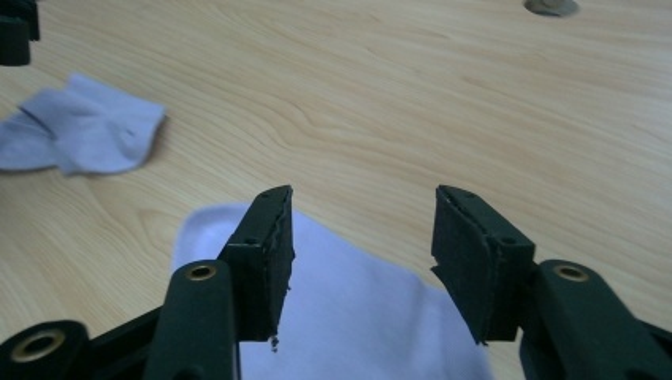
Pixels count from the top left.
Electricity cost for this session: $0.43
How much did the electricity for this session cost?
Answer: $0.43
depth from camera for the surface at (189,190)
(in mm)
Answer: 219mm.
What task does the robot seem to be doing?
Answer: Handling pieces of cloth
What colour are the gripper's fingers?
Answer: The gripper's fingers are black.
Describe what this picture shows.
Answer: A black two-fingered gripper is held over a light piece of fabric on a wood-grain table, with another crumpled piece of fabric off to the left.
